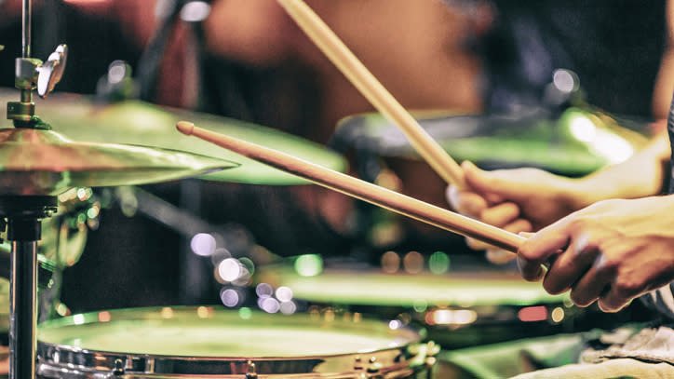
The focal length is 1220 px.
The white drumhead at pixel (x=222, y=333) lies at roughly 46 inches from the camera.
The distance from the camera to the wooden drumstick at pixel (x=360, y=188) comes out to 38 inches.
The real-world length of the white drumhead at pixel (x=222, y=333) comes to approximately 14 inches.
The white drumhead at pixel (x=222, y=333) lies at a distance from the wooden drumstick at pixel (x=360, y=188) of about 11 inches.
